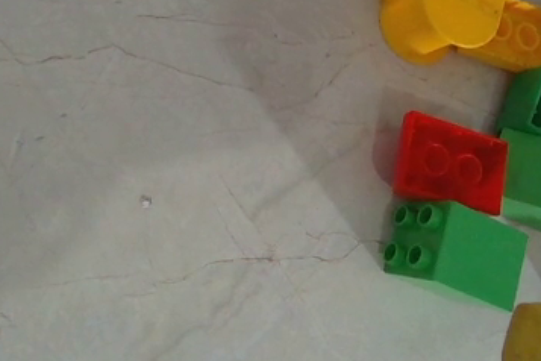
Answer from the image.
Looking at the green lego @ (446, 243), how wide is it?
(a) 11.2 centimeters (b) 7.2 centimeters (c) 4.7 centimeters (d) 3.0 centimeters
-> (d)
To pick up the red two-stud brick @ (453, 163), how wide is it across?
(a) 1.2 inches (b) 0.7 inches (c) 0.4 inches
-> (a)
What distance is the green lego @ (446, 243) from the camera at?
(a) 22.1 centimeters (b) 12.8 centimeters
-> (a)
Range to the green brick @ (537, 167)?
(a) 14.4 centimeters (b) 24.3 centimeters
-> (b)
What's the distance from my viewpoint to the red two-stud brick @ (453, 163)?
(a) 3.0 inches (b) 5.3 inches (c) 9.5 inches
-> (c)
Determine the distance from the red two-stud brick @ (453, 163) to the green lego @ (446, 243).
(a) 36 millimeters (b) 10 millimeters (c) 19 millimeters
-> (a)
